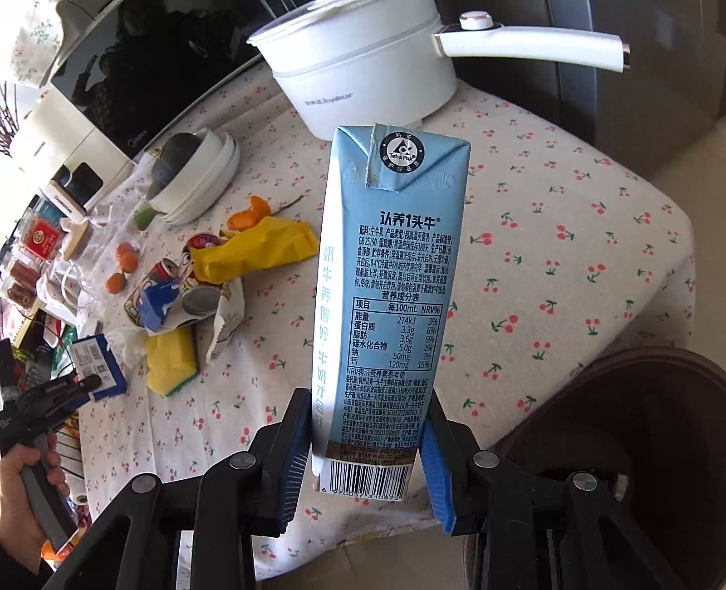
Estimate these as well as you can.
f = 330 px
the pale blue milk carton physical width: 1.4 inches.
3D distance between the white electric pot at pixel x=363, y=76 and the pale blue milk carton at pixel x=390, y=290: 11.5 inches.
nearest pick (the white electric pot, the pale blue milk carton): The pale blue milk carton.
